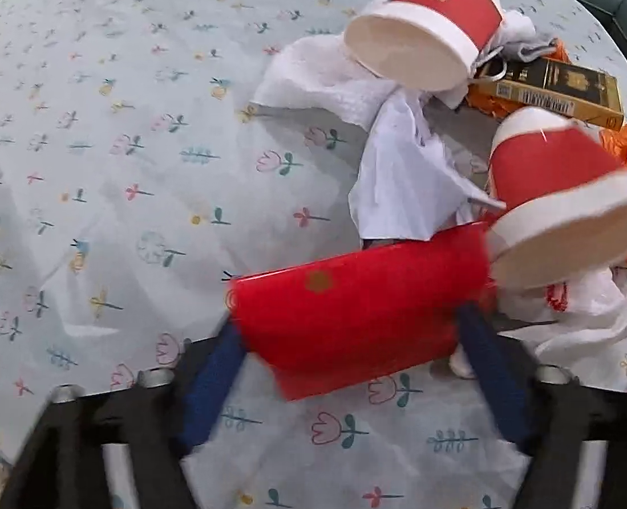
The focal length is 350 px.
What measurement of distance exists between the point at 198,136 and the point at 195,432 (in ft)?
0.55

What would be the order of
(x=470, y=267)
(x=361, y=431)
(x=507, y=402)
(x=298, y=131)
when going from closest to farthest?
1. (x=507, y=402)
2. (x=470, y=267)
3. (x=361, y=431)
4. (x=298, y=131)

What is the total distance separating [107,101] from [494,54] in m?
0.26

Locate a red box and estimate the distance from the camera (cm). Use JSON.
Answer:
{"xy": [362, 321], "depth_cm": 10.5}

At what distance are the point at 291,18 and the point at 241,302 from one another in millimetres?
238

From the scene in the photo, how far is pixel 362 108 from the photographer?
0.17 m

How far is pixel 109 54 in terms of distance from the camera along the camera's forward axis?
0.22 m

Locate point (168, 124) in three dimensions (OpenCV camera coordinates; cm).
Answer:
(-9.2, -7.7, 19.4)

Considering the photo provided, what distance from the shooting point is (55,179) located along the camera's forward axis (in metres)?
0.18

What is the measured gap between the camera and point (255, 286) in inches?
4.14

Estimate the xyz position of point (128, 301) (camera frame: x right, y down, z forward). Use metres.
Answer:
(-0.092, 0.025, 0.156)

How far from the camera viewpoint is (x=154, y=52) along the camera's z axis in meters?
0.22

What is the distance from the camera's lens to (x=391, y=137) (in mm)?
117

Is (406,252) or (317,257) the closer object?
(406,252)

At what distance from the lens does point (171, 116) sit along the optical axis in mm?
196

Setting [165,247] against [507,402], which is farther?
[165,247]

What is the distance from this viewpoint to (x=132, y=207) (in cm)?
17.3

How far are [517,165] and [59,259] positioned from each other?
0.24 meters
